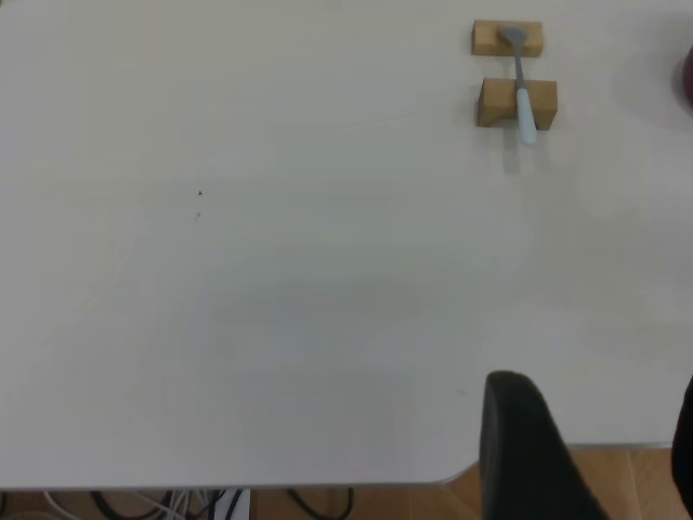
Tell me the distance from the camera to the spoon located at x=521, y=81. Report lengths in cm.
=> About 55.4 cm.
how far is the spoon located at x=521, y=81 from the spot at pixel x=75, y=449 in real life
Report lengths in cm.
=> About 44.2 cm.
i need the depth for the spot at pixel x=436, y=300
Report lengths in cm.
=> About 50.3 cm.
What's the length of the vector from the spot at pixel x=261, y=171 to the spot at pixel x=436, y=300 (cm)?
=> About 18.3 cm.
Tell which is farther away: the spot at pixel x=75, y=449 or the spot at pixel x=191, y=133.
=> The spot at pixel x=191, y=133.
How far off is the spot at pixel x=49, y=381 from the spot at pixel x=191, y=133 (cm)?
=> About 23.2 cm.
